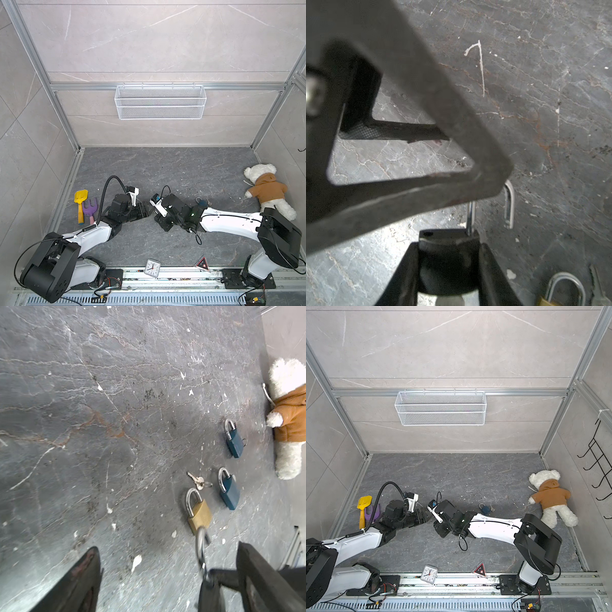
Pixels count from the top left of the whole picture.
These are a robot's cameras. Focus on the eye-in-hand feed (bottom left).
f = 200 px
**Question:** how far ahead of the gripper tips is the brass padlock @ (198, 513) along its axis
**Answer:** 113 millimetres

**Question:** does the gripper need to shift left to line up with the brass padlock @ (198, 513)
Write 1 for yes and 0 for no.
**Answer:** 0

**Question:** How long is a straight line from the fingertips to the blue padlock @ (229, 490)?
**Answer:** 214 millimetres

